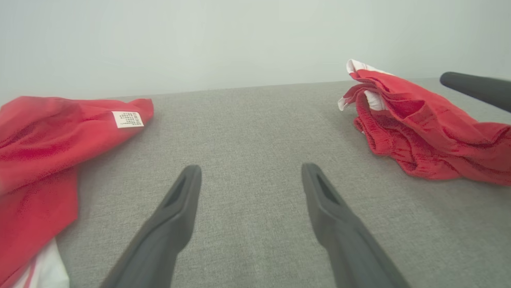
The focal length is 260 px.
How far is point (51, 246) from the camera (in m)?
0.187
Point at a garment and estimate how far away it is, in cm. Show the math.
Location: (443, 146)
Edge pixels: (419, 176), (451, 103)
Size in pixels = √((451 - 419)² + (176 - 103)²) = 80 px
Actual size ≈ 7.8 cm
Distance = focal length · actual size / size in pixels = 260 · 7.8 / 80 = 25.4 cm
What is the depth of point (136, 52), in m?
0.522
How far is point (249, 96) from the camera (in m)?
0.401
